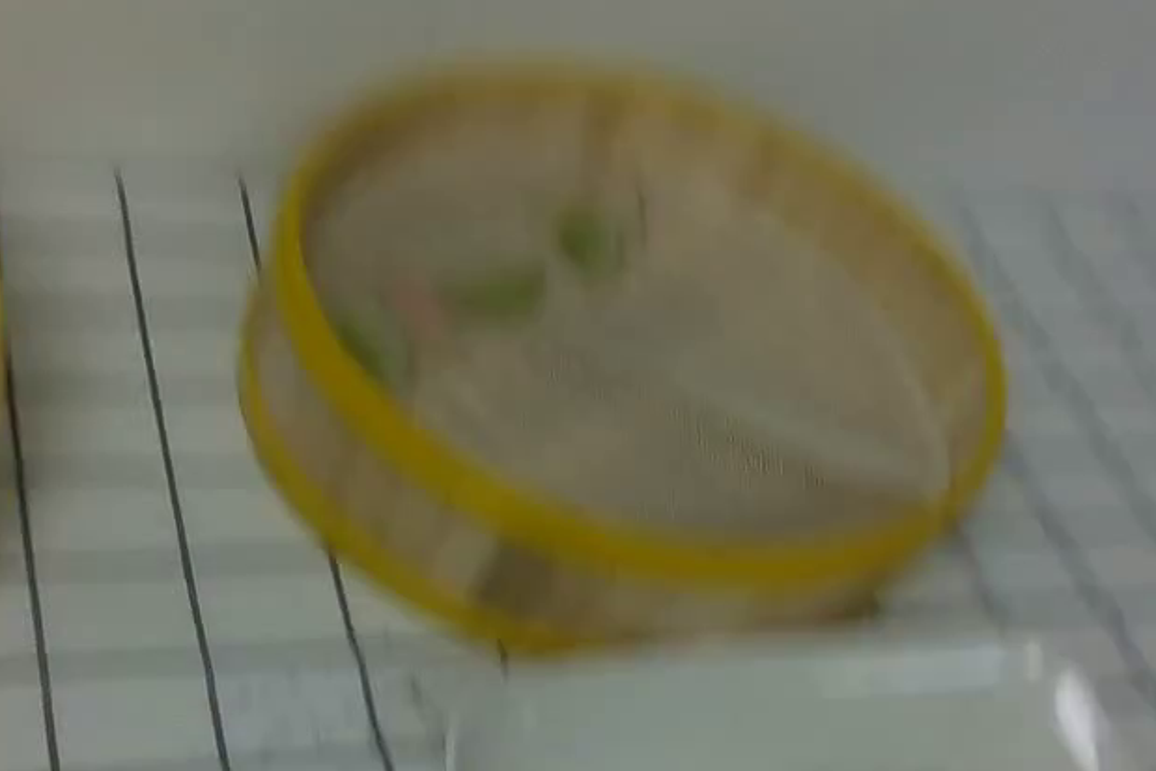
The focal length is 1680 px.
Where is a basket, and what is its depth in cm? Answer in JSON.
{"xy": [628, 381], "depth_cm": 59.8}
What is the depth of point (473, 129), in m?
0.64
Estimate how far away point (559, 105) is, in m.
0.65
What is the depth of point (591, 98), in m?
0.65
